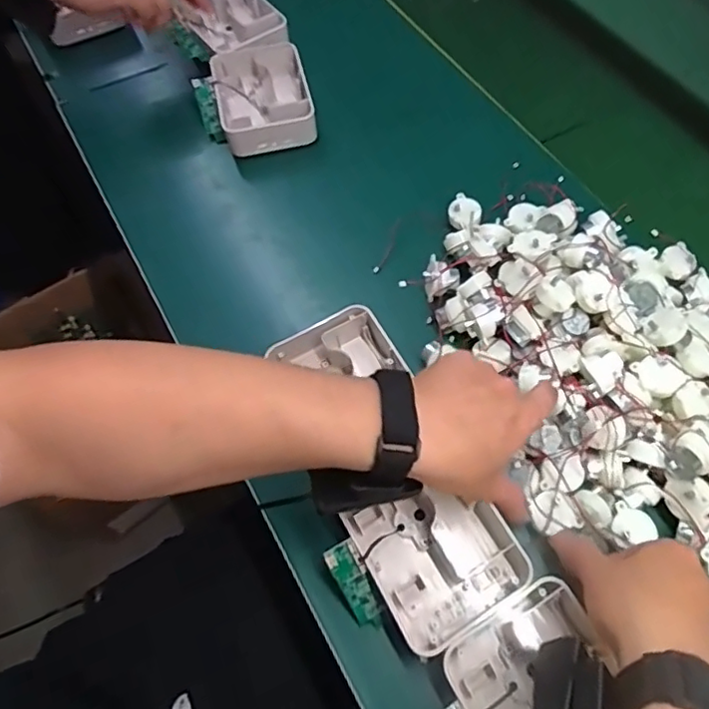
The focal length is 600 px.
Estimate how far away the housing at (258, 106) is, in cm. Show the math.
Edges: (253, 45), (277, 152)
Actual size ≈ 12.2 cm
Apparent size = √((277 - 253)² + (152 - 45)²) = 110 px
Distance = focal length × actual size / apparent size = 600 × 12.2 / 110 = 66.5 cm
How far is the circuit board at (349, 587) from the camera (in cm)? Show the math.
Edges: (335, 544), (373, 625)
Actual size ≈ 6.3 cm
Apparent size = √((373 - 335)² + (625 - 544)²) = 89 px
Distance = focal length × actual size / apparent size = 600 × 6.3 / 89 = 42.5 cm
